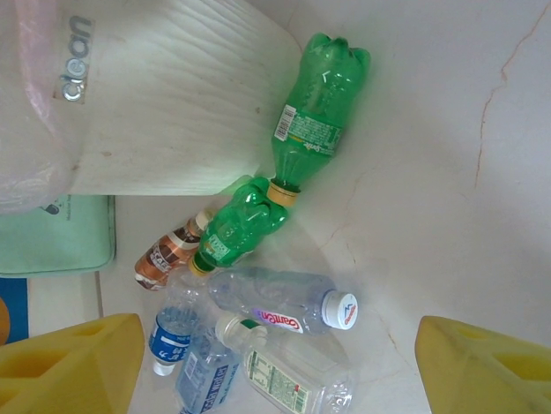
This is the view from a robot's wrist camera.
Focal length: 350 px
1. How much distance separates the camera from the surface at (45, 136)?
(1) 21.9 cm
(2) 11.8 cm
1
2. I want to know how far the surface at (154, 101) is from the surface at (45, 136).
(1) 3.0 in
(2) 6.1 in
1
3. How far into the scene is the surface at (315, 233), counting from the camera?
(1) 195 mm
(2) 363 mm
2
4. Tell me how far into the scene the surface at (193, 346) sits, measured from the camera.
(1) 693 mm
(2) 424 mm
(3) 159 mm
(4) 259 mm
2
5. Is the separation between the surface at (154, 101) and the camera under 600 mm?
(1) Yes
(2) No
1
